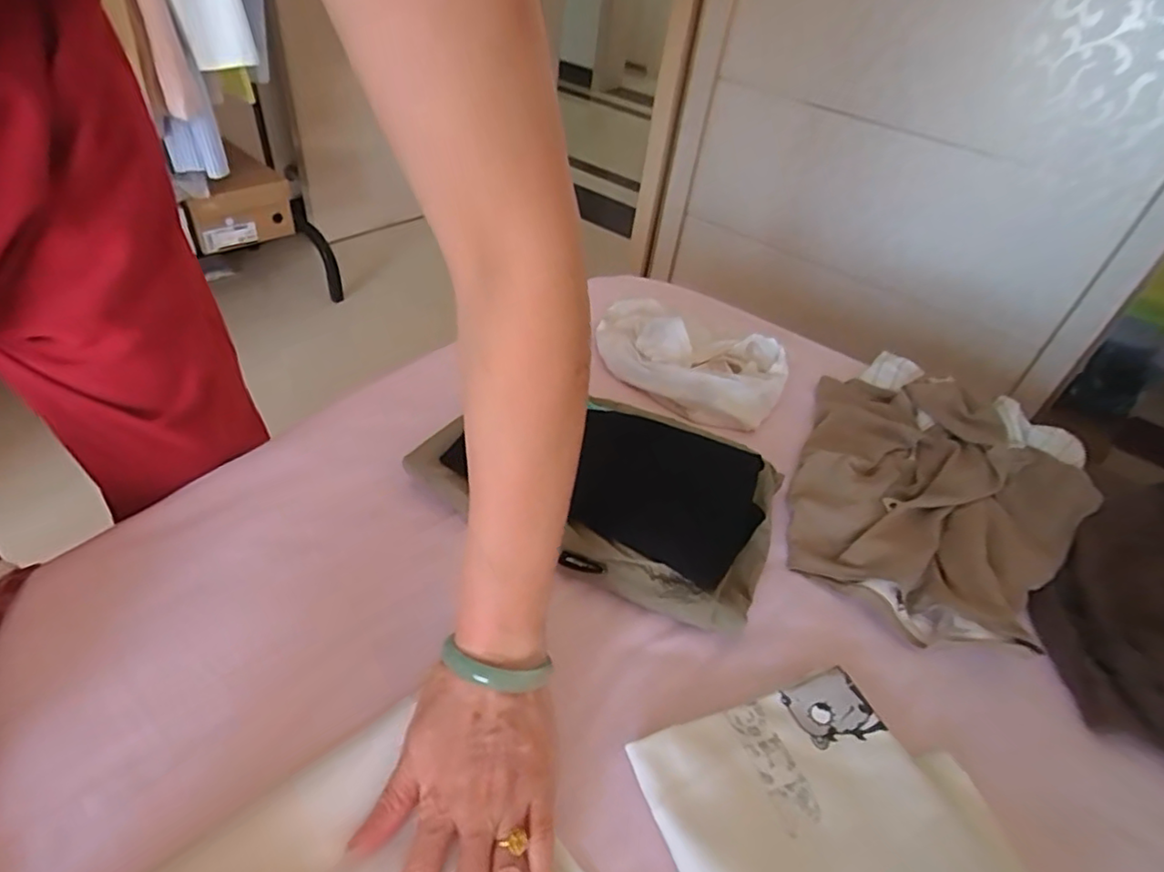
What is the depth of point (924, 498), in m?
0.583
